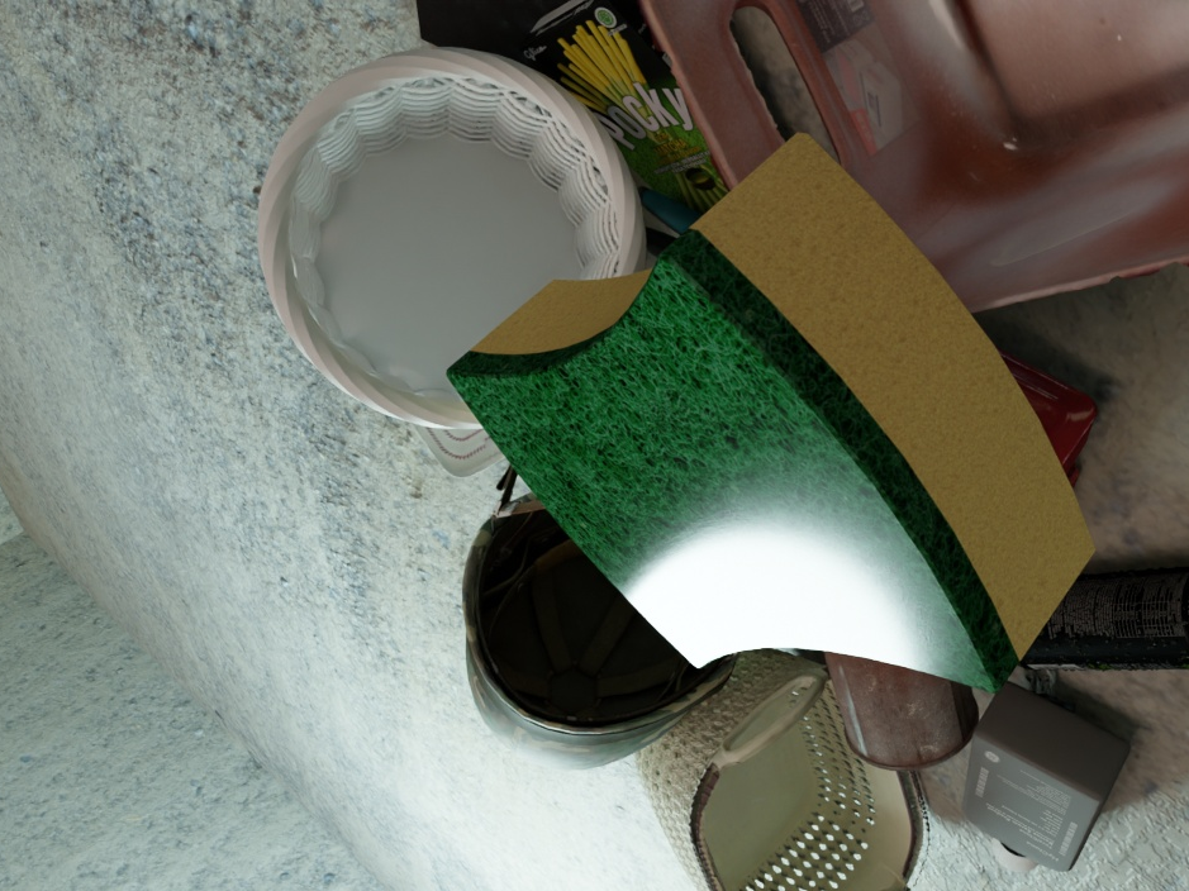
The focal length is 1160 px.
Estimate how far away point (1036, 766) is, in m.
0.733
